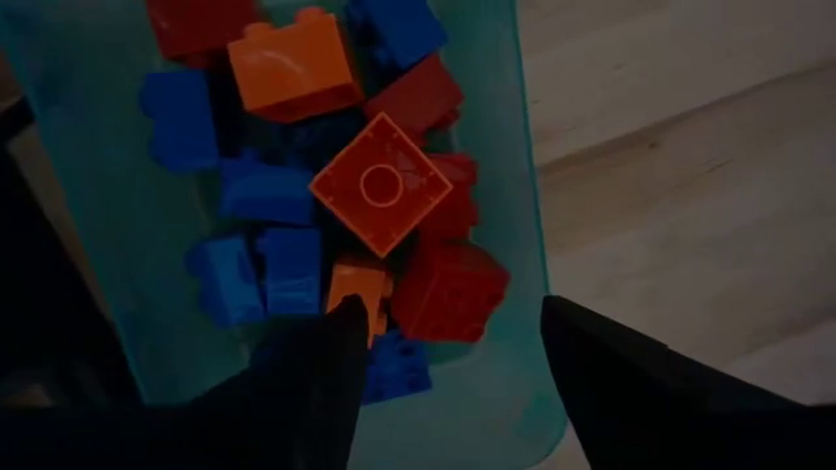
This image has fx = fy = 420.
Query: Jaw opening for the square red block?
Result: approx. 0.032 m
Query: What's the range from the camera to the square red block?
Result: approx. 0.131 m
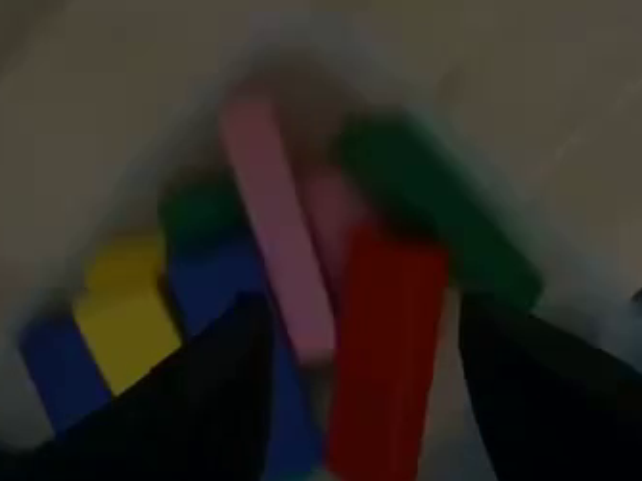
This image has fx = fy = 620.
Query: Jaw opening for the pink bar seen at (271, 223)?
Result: approx. 0.014 m
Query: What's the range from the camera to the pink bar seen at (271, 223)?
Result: approx. 0.155 m
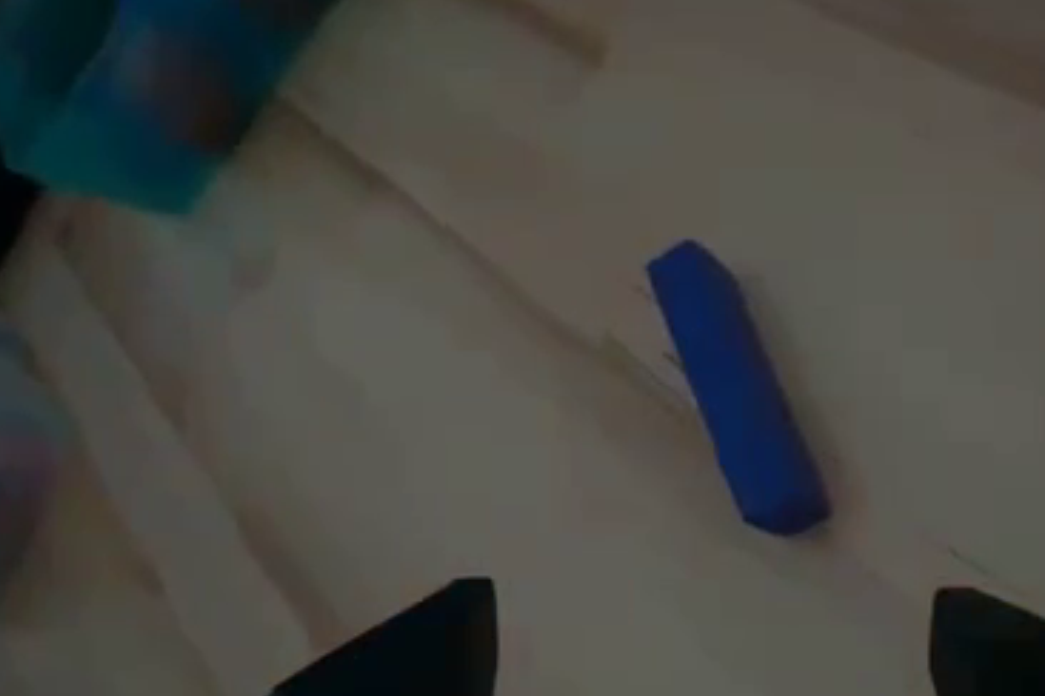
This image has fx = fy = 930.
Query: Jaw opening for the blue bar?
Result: approx. 0.020 m
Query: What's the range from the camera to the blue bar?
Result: approx. 0.222 m
